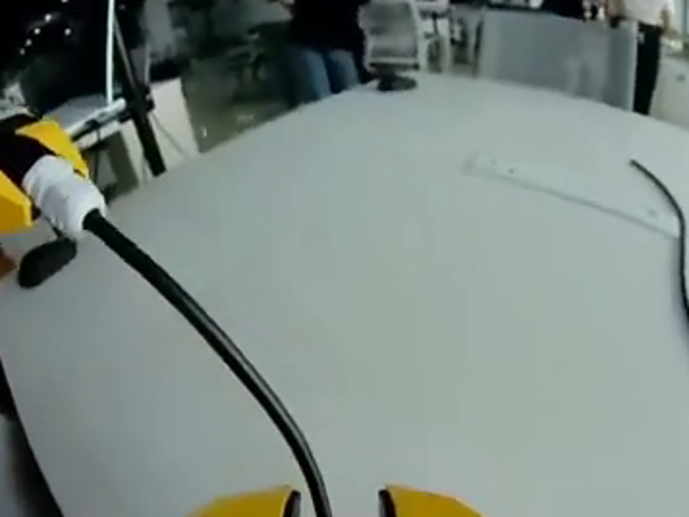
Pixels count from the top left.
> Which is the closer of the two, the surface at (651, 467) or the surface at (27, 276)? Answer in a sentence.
Between the surface at (27, 276) and the surface at (651, 467), the nearer to the camera turns out to be the surface at (651, 467).
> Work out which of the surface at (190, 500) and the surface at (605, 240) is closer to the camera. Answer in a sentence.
Of the surface at (190, 500) and the surface at (605, 240), the camera is closer to the surface at (190, 500).
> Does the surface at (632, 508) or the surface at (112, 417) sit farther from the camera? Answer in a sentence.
When the surface at (632, 508) and the surface at (112, 417) are compared by camera distance, the farther is the surface at (112, 417).
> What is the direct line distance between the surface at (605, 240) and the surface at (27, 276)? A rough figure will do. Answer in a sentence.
The distance separating the surface at (605, 240) and the surface at (27, 276) is roughly 69 cm.
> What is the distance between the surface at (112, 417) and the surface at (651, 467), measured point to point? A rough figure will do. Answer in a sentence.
Measured in 3D, the distance from the surface at (112, 417) to the surface at (651, 467) is 38 cm.
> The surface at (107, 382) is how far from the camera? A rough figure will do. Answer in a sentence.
The distance between the lens and the surface at (107, 382) is 28 cm.
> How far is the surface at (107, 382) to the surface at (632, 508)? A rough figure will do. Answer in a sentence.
The surface at (107, 382) and the surface at (632, 508) sit about 39 cm from each other.
